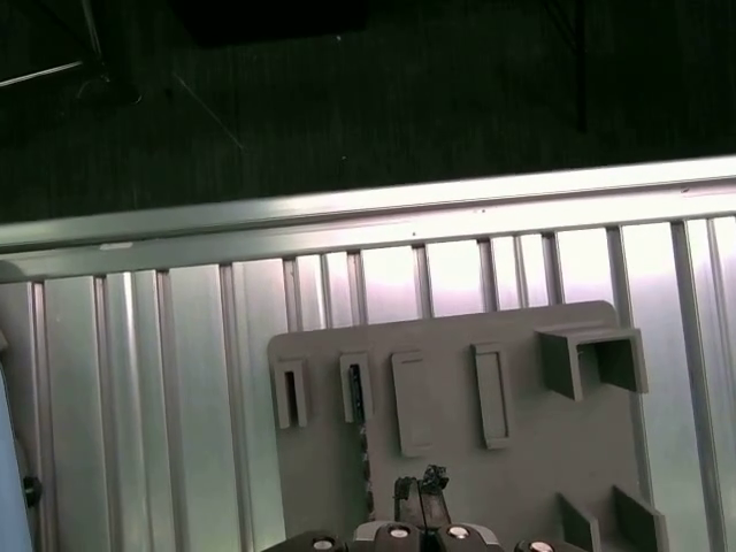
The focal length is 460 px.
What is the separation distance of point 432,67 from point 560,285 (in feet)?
3.073

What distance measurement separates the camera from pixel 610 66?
1061 mm

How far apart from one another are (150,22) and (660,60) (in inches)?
47.70

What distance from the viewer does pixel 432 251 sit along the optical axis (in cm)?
27.4

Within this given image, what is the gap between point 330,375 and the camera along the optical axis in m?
0.267

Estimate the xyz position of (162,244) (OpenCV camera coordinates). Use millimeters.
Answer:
(-125, -22, 275)

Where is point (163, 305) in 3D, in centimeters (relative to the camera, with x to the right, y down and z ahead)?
(-12.5, 1.5, 27.6)

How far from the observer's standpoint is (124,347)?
273mm

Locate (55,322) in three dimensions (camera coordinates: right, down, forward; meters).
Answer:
(-0.189, 0.025, 0.272)

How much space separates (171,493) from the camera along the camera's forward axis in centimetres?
27.2

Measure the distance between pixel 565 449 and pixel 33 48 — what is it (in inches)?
54.22

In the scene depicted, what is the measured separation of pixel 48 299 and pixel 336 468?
7.90 inches

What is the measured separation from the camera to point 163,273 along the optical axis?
27.9 centimetres

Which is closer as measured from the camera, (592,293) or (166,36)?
(592,293)

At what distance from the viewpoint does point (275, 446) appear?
0.889 feet

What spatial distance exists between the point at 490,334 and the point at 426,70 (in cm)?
95.4

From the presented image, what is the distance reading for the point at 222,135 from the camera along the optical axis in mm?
1061

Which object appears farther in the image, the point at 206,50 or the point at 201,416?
the point at 206,50

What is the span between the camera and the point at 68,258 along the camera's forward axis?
0.274 metres

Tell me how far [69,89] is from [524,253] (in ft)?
3.958
